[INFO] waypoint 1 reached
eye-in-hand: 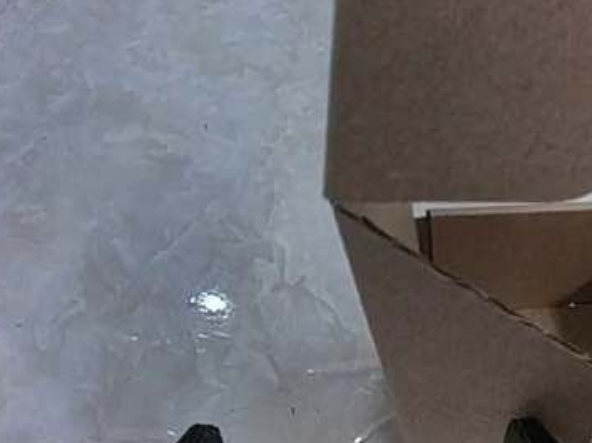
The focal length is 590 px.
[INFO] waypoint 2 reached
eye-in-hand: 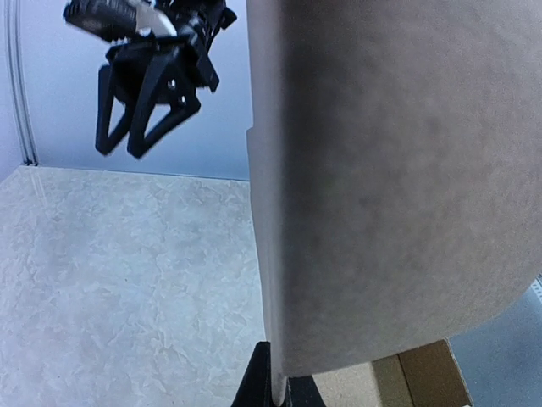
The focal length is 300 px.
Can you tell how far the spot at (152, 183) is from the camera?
about 0.586 m
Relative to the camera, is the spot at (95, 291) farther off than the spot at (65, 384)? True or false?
true
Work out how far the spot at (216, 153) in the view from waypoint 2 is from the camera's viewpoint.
about 0.679 m
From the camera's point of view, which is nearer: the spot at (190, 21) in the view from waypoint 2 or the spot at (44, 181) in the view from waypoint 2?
the spot at (190, 21) in the view from waypoint 2
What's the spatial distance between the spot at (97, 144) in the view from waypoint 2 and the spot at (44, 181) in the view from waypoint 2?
about 0.471 m
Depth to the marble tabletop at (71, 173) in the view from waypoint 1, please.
about 0.337 m
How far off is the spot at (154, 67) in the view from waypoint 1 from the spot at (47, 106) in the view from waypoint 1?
about 0.082 m
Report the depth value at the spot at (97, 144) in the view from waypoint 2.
about 0.223 m
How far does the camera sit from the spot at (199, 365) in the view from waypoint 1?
about 0.275 m
